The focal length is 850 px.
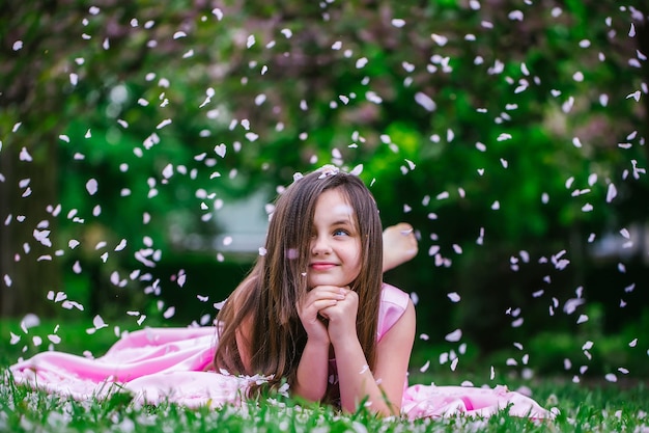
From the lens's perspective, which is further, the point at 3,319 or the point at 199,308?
the point at 199,308

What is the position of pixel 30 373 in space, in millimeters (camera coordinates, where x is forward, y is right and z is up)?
(3514, -1213, -646)

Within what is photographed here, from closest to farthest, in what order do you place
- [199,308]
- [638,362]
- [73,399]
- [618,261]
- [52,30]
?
[73,399] → [52,30] → [638,362] → [618,261] → [199,308]

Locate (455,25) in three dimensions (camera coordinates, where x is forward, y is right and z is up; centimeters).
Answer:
(549, 85, 123)

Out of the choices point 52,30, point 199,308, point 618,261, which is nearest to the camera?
point 52,30

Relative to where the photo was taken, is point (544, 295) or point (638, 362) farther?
point (544, 295)

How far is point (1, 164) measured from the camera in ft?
33.6

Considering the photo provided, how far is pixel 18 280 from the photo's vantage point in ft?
31.6

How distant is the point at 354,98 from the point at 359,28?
469mm

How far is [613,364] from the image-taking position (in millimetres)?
6844

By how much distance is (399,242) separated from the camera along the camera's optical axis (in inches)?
176

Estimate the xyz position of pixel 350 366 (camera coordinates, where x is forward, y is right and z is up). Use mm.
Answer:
(2834, 88, -497)

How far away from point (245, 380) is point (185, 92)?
22.6ft

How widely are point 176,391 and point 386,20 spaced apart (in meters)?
3.75

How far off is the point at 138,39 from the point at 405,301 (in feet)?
12.3

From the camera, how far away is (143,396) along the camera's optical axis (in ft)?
9.02

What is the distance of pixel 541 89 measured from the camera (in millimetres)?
5727

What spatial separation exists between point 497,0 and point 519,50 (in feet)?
1.30

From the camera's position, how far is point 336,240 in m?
3.00

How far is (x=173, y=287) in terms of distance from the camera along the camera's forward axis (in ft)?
44.2

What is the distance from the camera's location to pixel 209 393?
287 centimetres

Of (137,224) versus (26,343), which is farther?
(137,224)

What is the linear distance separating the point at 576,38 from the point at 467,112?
3.43 ft
